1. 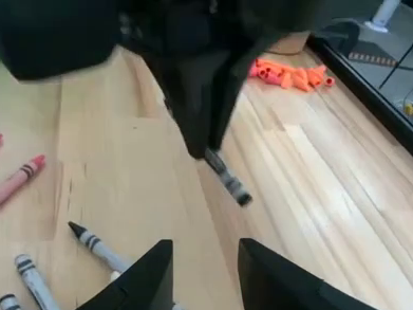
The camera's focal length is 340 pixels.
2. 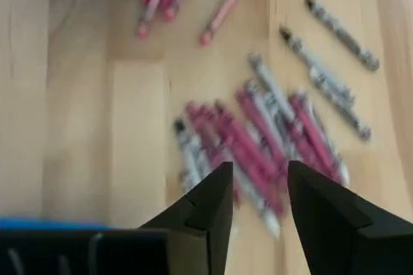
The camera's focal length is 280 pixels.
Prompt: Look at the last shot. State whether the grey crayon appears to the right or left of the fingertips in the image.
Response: Right

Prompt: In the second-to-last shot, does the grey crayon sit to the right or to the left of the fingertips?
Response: Left

